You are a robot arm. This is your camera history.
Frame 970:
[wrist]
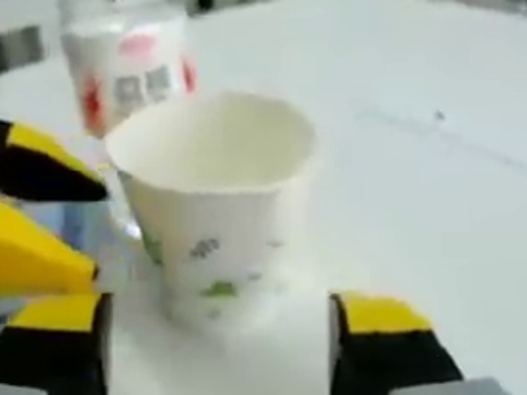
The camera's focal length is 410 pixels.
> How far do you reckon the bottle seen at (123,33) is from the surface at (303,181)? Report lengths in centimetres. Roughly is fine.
9 centimetres
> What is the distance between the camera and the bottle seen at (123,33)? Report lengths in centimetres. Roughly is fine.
14 centimetres
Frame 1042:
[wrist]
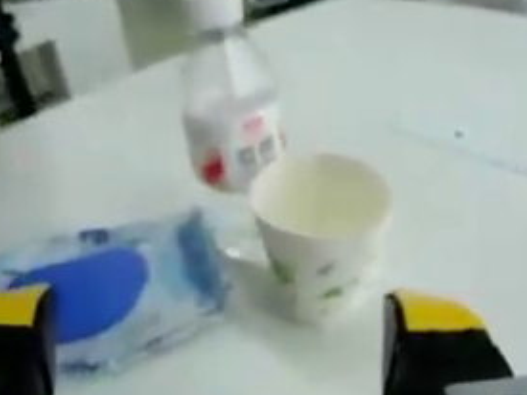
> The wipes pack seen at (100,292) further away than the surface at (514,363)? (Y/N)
Y
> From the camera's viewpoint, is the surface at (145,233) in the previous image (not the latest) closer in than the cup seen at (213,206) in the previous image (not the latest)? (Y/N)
N
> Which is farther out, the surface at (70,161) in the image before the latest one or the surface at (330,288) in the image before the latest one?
the surface at (330,288) in the image before the latest one
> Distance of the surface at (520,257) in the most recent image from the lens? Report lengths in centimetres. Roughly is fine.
24 centimetres
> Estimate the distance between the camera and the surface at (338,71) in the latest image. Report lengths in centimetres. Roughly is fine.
53 centimetres
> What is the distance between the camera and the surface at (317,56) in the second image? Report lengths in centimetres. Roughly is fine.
60 centimetres
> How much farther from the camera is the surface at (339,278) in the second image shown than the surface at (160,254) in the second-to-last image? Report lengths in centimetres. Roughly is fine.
7 centimetres
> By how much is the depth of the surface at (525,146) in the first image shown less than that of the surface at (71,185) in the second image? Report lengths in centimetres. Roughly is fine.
11 centimetres
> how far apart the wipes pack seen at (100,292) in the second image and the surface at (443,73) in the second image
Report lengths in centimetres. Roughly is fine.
48 centimetres
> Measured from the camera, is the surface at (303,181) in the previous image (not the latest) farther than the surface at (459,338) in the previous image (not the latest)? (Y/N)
N
